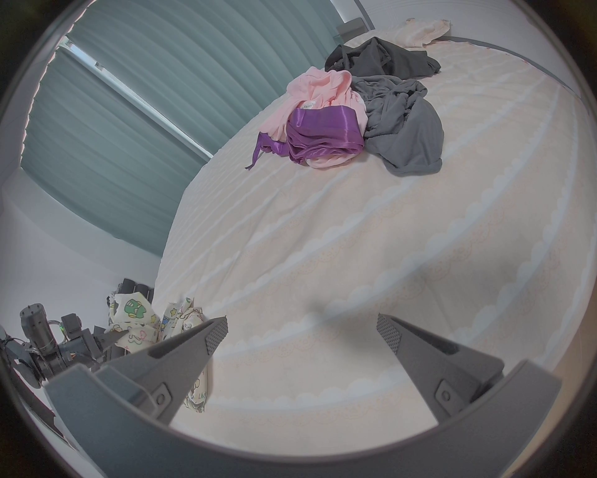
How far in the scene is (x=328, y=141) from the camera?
198mm

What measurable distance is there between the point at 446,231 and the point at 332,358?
6.30 inches

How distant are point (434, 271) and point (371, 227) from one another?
0.08m

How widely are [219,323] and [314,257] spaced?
0.427 ft

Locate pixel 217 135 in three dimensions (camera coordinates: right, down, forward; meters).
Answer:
(-0.726, -0.934, 1.195)

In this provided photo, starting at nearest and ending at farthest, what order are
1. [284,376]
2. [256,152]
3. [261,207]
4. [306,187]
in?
1. [284,376]
2. [306,187]
3. [261,207]
4. [256,152]

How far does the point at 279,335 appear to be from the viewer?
0.552 ft

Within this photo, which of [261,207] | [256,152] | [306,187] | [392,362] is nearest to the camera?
[392,362]

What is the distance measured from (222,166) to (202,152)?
864 mm

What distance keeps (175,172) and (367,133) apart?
178.7 cm

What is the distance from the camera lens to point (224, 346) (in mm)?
205

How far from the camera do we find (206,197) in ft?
1.91

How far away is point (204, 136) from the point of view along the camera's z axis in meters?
1.16

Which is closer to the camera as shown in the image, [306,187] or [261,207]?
[306,187]

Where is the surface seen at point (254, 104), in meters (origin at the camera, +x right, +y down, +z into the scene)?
(-0.382, -1.173, 1.119)

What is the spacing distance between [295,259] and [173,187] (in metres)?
1.84

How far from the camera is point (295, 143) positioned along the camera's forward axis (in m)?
0.27

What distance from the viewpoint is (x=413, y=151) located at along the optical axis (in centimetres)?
14.9

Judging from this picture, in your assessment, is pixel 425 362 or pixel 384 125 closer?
pixel 425 362

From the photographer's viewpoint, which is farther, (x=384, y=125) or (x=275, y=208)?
(x=275, y=208)

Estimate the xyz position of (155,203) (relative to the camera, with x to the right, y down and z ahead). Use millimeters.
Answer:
(-1579, -404, 1401)

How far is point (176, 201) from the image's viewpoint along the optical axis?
1504mm

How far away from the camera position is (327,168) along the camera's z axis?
0.25 meters
